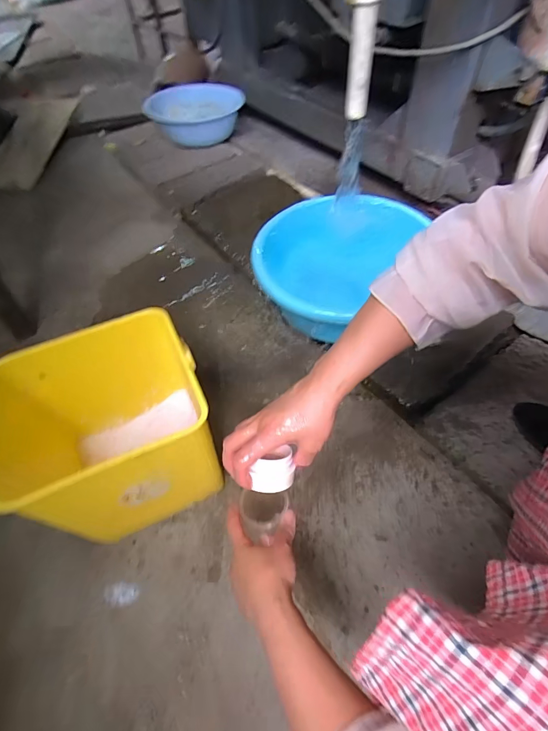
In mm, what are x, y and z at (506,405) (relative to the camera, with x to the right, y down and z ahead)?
(427, 74, 661)

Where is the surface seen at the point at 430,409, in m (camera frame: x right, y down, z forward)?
(0.290, 0.081, 0.669)

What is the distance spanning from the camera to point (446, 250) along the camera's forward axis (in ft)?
1.061

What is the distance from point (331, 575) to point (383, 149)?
43.33 inches

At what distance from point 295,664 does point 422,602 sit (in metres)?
0.147

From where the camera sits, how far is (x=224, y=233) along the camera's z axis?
1.040 m

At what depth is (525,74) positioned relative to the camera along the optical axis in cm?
73.4

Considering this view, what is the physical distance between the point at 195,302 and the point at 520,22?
0.859 meters

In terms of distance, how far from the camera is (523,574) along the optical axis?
0.240 m

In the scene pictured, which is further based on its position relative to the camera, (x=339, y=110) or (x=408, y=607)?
(x=339, y=110)

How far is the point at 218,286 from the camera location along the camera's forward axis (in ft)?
2.936

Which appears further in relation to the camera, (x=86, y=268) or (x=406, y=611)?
(x=86, y=268)

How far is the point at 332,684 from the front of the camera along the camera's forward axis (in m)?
0.262

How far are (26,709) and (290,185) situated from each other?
126.4 cm

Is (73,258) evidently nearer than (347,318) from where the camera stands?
No

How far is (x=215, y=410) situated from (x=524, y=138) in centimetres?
106.0

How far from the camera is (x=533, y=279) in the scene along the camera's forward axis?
0.297 meters

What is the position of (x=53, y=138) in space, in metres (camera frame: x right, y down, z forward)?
(-0.813, -0.838, 1.403)

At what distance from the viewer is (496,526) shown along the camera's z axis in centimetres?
54.6

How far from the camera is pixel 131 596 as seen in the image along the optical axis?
0.525 metres

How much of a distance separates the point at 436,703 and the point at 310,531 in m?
0.380

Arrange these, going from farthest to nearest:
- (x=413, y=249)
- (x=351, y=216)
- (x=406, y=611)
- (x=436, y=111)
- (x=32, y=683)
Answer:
1. (x=436, y=111)
2. (x=351, y=216)
3. (x=32, y=683)
4. (x=413, y=249)
5. (x=406, y=611)

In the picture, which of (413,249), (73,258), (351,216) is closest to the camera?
(413,249)
